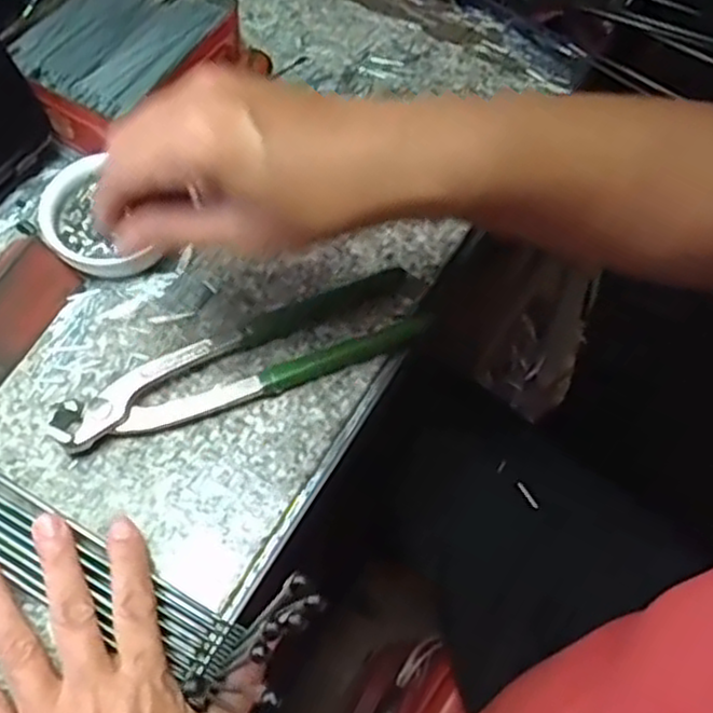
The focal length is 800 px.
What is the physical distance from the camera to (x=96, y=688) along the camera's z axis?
12.42 inches

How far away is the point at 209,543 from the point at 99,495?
6.0 cm

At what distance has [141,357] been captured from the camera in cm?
42.5

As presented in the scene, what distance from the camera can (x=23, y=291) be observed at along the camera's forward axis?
0.42 m

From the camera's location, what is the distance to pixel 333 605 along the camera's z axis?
105.4 centimetres

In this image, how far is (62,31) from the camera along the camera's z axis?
482mm

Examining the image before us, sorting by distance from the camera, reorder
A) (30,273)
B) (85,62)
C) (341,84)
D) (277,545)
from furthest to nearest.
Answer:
(341,84), (85,62), (30,273), (277,545)

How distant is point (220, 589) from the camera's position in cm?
37.0

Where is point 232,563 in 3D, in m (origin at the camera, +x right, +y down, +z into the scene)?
(-0.059, 0.099, 0.376)

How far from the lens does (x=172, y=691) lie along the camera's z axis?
1.082 ft

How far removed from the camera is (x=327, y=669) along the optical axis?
3.353 ft

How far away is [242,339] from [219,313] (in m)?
0.03

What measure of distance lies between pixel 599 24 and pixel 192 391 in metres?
0.38

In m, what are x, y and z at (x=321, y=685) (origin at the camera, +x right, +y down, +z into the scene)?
(-0.045, 0.422, 1.014)

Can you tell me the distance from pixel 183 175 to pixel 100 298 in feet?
0.51

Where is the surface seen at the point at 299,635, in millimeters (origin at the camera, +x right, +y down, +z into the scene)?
(-74, 360, 1021)

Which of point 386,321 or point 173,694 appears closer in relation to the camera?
point 173,694

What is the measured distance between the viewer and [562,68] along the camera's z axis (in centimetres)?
57.7

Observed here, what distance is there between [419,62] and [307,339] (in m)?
0.23

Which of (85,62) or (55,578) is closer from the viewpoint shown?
(55,578)

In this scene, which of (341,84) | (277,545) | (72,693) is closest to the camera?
(72,693)

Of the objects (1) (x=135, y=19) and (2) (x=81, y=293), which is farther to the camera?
(1) (x=135, y=19)

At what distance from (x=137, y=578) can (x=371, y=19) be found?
0.41 meters
